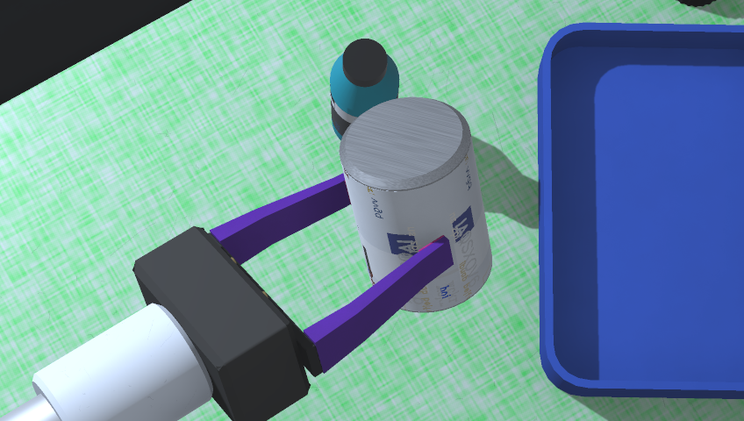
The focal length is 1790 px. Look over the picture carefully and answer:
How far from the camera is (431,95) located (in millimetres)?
1327

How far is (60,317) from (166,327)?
0.35 meters

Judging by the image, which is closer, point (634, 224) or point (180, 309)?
point (180, 309)

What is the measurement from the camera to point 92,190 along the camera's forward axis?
1.31 metres

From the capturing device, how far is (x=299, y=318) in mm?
1284

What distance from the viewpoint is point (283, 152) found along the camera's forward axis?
1315 millimetres

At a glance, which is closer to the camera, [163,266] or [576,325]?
[163,266]

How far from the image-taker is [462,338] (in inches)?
50.46

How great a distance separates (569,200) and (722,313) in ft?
0.45

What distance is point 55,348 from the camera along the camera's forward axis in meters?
1.28

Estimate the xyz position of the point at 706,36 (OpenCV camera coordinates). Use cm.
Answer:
(24.5, -12.7, 130.9)

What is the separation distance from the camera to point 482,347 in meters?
1.28

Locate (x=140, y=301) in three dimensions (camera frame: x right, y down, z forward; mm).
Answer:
(-166, 65, 1286)

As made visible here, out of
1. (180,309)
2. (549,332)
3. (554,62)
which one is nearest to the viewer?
(180,309)

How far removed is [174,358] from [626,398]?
0.43 metres

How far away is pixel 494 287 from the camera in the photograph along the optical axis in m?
1.29

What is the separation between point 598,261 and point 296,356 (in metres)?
0.39

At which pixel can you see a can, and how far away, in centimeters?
(418, 195), 97.3 centimeters
